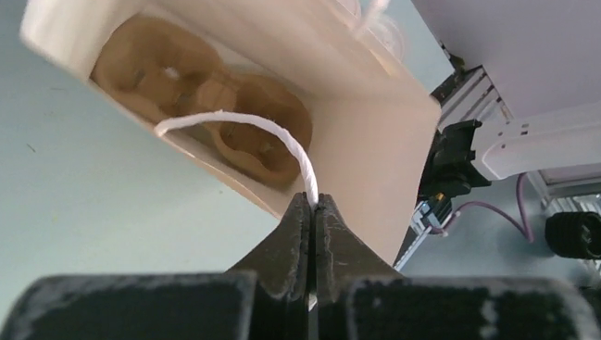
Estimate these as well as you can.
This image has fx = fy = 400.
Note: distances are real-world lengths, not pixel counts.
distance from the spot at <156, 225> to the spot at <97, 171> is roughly eight centimetres
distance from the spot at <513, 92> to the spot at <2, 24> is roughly eighty centimetres
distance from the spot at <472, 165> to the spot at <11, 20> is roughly fifty-four centimetres
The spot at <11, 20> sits forty-one centimetres from the camera.
